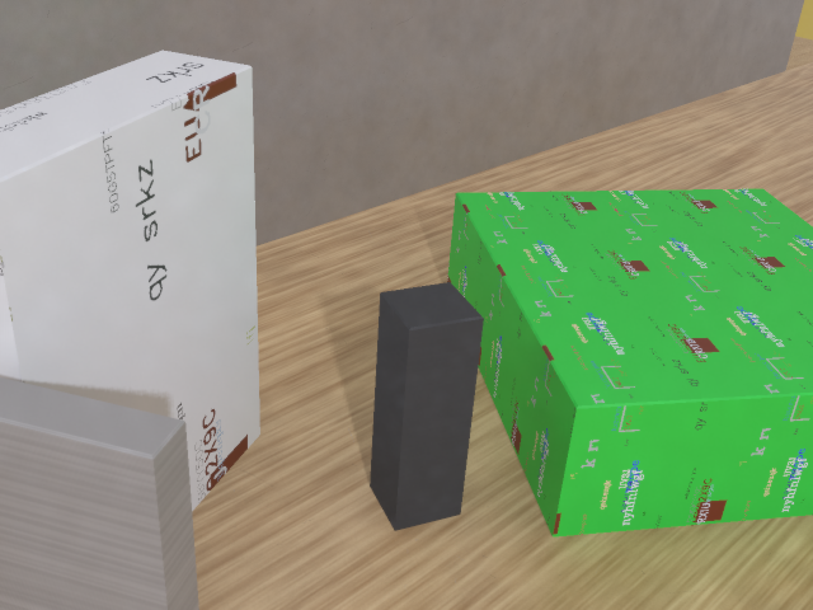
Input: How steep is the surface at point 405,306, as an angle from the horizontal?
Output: 0°
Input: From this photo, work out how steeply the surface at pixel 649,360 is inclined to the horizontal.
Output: 0°
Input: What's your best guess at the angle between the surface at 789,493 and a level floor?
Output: 90°
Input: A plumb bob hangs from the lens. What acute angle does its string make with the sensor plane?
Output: 30°
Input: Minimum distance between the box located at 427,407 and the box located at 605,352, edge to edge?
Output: 3.6 cm
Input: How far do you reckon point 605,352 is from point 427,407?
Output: 8.5 cm
